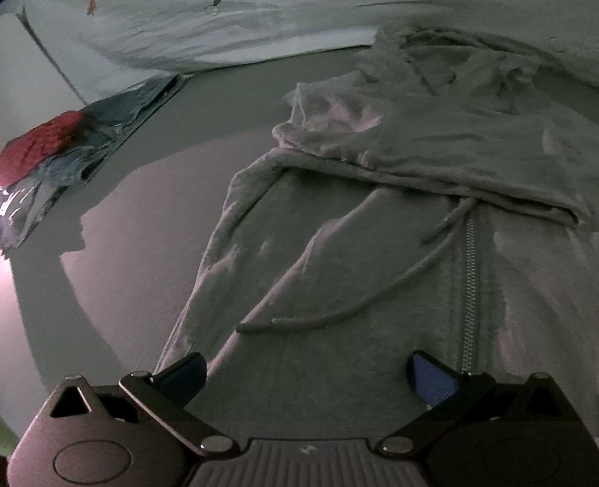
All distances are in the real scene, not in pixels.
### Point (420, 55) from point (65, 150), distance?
~656 millimeters

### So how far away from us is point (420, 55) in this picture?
~337 millimeters

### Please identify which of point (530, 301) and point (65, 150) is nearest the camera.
Point (530, 301)

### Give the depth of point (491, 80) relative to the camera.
~260 millimeters

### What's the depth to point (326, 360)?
~156 millimeters

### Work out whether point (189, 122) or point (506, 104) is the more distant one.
Point (189, 122)

